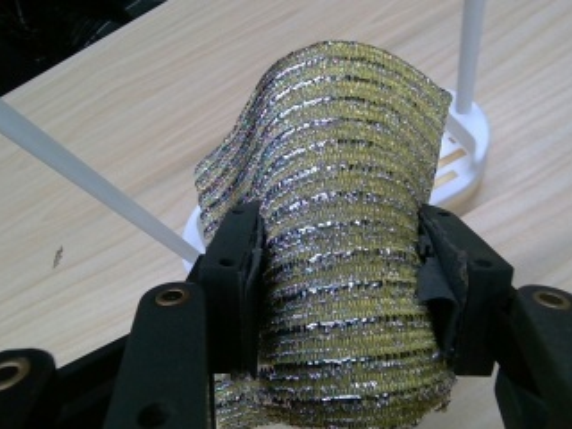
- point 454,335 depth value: 77 mm.
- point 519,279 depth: 173 mm.
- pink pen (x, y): Pink pen not visible.
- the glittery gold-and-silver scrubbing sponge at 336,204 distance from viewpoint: 83 mm.
